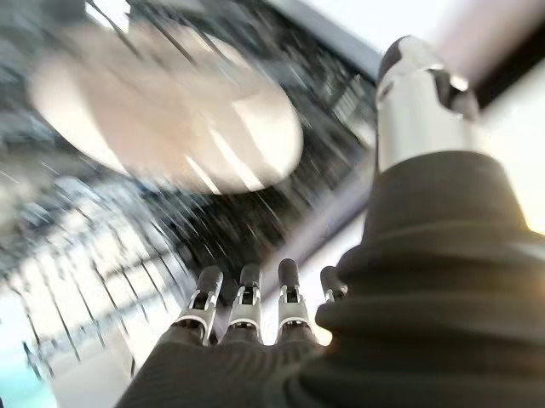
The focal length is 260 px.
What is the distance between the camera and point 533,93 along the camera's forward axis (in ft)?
0.346

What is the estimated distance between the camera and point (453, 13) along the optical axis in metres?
0.120

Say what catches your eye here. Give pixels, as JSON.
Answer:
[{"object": "plate", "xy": [162, 111]}]

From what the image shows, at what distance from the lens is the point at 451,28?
122mm

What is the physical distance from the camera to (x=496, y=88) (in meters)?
0.114
